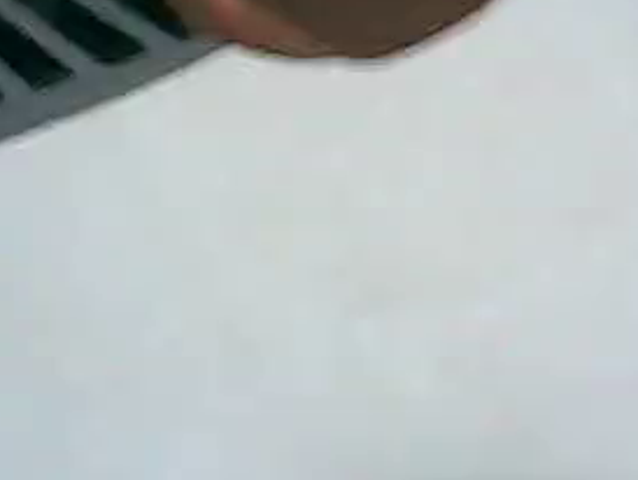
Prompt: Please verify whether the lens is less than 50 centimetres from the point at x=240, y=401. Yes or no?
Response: Yes

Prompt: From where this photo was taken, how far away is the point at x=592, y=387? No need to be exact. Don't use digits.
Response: Twenty-five centimetres

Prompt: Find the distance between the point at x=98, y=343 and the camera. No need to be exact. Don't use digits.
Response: Twenty-four centimetres

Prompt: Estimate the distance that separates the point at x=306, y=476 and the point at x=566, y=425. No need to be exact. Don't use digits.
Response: Six centimetres

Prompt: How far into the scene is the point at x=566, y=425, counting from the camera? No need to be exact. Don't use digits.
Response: Twenty-four centimetres

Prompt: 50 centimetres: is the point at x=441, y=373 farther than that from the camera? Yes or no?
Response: No

